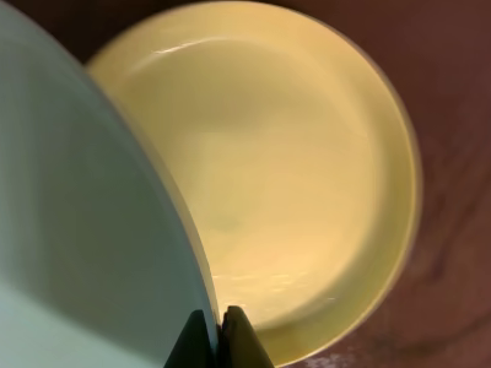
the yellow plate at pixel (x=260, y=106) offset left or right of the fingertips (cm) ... 2.9 right
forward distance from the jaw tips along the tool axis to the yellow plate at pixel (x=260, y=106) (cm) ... 14.8
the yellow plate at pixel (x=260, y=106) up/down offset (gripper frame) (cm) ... 2.4 up
